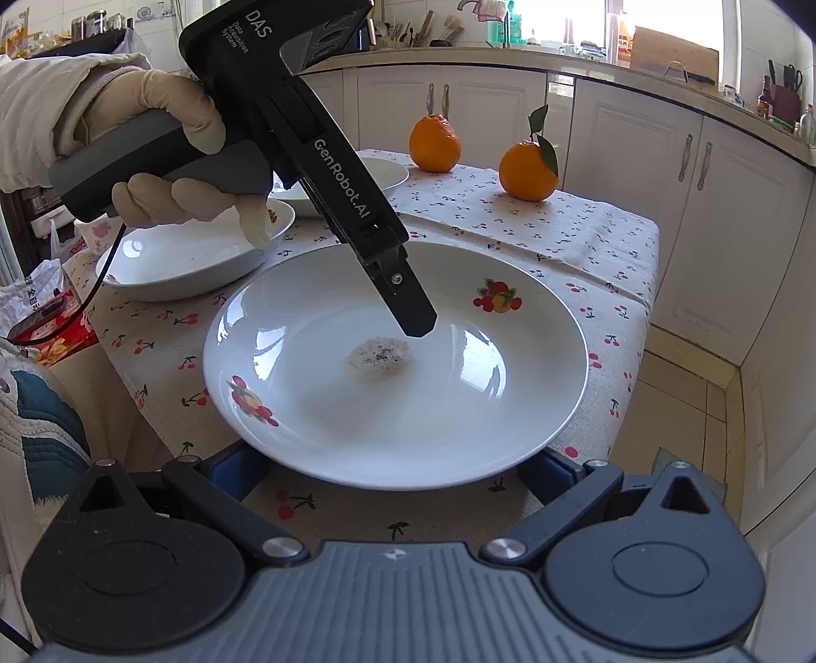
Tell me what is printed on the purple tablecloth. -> The tablecloth is white, with small red cherries.
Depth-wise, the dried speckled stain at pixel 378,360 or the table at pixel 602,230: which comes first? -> the dried speckled stain
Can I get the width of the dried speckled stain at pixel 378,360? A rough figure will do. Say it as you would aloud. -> three centimetres
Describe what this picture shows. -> In a kitchen, a gripper holds a white plate with fruit decorations and a speckled stain, while a gloved hand holds another black gripper device above it and two orange fruits sit on the table behind.
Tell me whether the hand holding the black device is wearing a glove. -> Yes, a pale glove.
